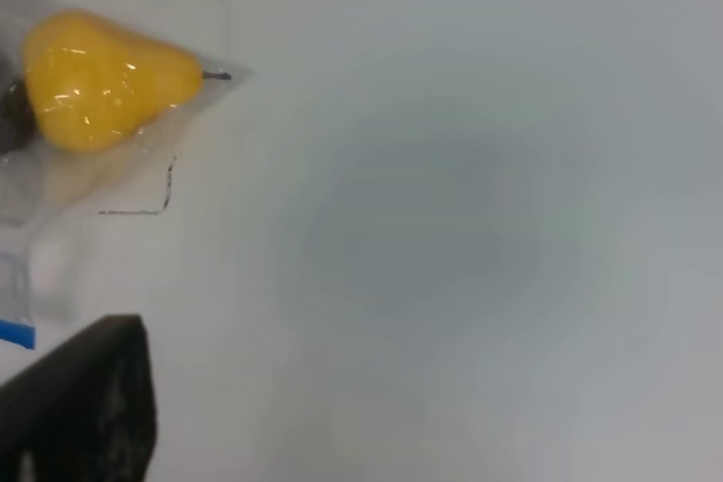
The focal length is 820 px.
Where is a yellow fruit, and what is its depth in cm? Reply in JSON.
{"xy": [100, 78], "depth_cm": 43.7}
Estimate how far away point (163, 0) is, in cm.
54.1
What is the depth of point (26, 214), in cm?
43.7
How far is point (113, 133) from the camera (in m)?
0.450
